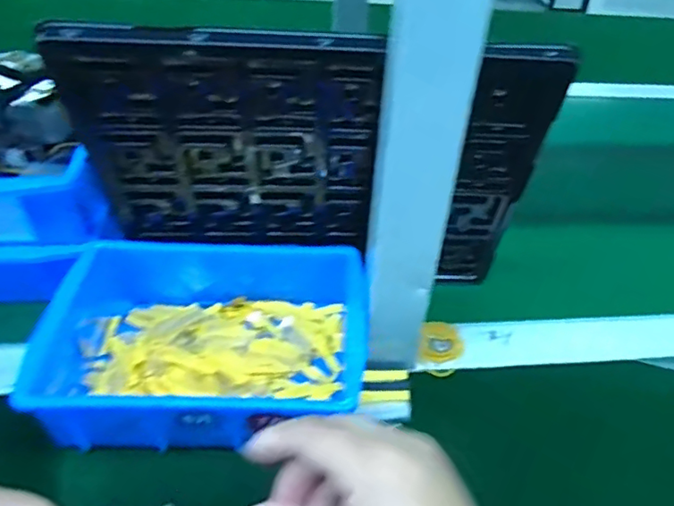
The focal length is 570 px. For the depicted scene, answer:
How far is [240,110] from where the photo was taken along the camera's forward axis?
347 millimetres

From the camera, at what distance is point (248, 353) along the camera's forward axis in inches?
16.81

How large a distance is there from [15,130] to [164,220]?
0.488 feet

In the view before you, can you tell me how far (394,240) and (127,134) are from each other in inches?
7.02

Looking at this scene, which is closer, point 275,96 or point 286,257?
point 275,96

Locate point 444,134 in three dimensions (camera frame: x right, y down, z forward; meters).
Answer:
(0.057, -0.063, 0.294)

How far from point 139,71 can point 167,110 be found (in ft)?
0.106

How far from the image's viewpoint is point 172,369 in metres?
0.415

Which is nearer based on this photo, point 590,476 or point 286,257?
point 590,476

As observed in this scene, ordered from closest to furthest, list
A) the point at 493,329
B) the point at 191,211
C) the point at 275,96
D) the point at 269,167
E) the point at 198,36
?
the point at 198,36 < the point at 275,96 < the point at 269,167 < the point at 191,211 < the point at 493,329

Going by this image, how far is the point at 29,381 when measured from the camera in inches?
13.73

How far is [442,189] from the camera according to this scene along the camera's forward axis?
0.319 m

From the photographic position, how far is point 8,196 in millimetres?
403

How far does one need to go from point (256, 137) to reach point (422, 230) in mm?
120

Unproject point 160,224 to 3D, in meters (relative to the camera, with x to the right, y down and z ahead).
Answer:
(-0.130, -0.022, 0.439)

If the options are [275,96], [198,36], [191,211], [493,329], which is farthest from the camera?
[493,329]

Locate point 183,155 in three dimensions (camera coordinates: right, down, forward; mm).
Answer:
(-98, -64, 376)

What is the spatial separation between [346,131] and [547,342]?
0.247 metres

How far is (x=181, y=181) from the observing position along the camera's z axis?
0.397 m

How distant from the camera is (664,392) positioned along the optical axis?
41.8 cm

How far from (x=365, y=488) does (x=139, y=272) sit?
0.292 metres

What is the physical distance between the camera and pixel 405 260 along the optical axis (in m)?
0.363

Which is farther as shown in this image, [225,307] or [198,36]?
[225,307]
